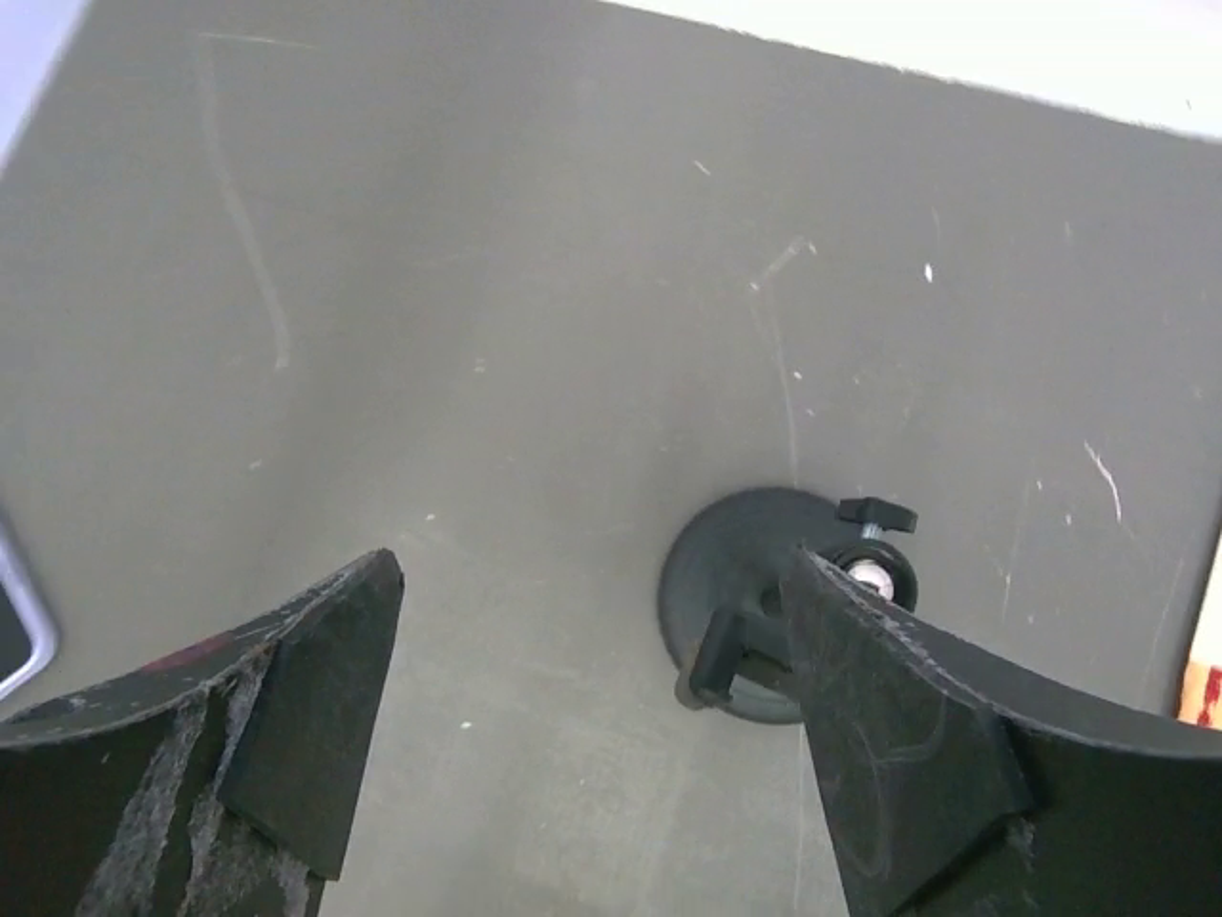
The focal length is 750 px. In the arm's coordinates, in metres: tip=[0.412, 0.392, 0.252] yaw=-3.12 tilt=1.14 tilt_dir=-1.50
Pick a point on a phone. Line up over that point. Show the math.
Phone: pixel (27, 629)
Going straight down, the gripper lands at: (646, 626)
Gap right in the image ≈ -0.331 m
Gap up in the image ≈ -0.003 m
Image right, in the arm's axes = (cos(yaw), sin(yaw)) = (cos(-3.12), sin(-3.12)) = (-1.000, -0.022)
Image up, in the arm's axes = (-sin(yaw), cos(yaw)) = (0.022, -1.000)
Move = gap right × image right + gap up × image up = -0.331 × (-1.000, -0.022) + (-0.003) × (0.022, -1.000) = (0.331, 0.010) m
New position = tip + move = (0.412, 0.392) + (0.331, 0.010) = (0.743, 0.402) m
Distance to move = √(0.331² + 0.010²) = 0.331 m
Lined up to begin with (within 0.02 m)? 0.331 ≥ 0.02, so no
